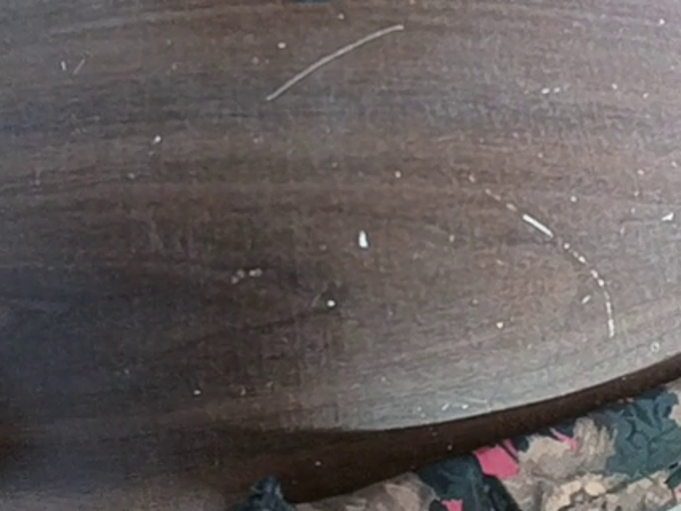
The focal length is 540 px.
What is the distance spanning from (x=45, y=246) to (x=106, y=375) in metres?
0.044

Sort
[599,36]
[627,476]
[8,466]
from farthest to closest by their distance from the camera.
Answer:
[599,36]
[627,476]
[8,466]

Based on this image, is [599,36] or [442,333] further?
[599,36]

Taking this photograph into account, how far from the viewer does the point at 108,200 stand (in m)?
0.155

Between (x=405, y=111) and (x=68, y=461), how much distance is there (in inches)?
6.10

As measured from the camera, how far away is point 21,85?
0.155 m

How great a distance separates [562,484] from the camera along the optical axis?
0.157 m

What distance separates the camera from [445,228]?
0.555 feet

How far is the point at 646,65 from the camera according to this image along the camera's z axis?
7.53 inches

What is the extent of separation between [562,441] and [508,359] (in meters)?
0.035

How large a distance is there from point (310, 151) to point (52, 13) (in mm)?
107

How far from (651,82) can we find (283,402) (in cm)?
18.8

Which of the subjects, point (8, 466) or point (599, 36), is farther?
point (599, 36)

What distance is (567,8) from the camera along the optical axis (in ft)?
0.619

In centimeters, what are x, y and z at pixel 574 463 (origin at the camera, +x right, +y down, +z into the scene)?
(7.6, 7.0, 15.9)

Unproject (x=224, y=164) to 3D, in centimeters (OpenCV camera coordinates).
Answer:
(-3.6, -2.8, 16.2)

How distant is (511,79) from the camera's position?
0.590 feet

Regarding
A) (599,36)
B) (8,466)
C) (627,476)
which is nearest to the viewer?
(8,466)

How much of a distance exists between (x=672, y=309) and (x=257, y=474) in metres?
0.159

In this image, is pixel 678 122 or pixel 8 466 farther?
pixel 678 122

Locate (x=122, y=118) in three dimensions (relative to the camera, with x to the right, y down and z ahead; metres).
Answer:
(-0.070, -0.043, 0.159)

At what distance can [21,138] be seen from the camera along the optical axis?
153 mm

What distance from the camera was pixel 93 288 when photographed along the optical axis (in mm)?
152
